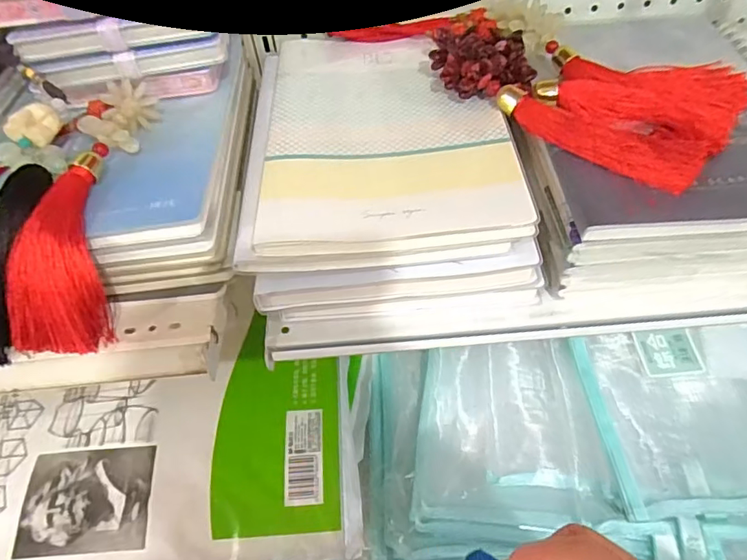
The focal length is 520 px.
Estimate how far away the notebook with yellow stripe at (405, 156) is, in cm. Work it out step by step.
Opposite edges: (240, 210), (537, 210)
Actual size ~ 22.8 cm
Size in the image = 537 - 240 = 297 px
Distance from the camera = focal length * actual size / size in the image = 520 * 22.8 / 297 = 39.9 cm
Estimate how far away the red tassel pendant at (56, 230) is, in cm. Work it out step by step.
Opposite edges: (110, 84), (57, 353)
Actual size ~ 18.3 cm
Size in the image = sqrt((110 - 57)**2 + (353 - 84)**2) = 274 px
Distance from the camera = focal length * actual size / size in the image = 520 * 18.3 / 274 = 34.7 cm
